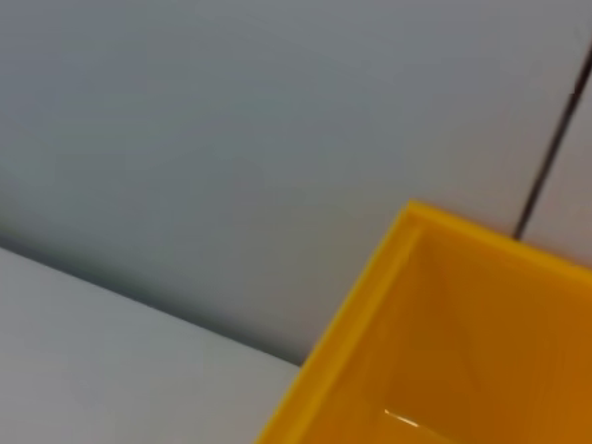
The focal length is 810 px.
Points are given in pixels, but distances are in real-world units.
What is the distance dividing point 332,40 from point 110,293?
19.2 cm

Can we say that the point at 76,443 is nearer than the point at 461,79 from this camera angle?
No

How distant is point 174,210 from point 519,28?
0.188 metres

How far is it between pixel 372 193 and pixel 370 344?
7.1 cm

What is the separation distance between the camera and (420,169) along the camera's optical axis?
12.88 inches

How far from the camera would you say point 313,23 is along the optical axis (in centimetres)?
31.3

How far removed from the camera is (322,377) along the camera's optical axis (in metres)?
0.266

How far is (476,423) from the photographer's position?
1.214 ft

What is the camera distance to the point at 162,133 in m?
0.375

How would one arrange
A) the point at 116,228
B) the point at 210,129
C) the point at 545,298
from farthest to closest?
the point at 116,228 > the point at 210,129 > the point at 545,298

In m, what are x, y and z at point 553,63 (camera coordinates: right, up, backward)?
(0.090, 0.055, -0.282)

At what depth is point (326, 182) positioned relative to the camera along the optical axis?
353 millimetres

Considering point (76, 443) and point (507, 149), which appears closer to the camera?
point (507, 149)

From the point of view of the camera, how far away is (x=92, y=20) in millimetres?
353

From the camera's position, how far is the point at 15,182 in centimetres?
43.3

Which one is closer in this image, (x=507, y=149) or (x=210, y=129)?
(x=507, y=149)

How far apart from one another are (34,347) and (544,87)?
10.37 inches

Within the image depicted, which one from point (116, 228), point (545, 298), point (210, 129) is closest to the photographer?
point (545, 298)

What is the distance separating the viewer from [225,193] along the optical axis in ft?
1.237

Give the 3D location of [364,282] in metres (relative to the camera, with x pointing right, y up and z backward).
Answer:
(0.025, -0.023, -0.298)

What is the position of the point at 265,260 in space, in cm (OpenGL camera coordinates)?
(-1.5, -1.8, -39.0)

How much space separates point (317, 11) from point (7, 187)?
8.44 inches

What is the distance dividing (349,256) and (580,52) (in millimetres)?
138
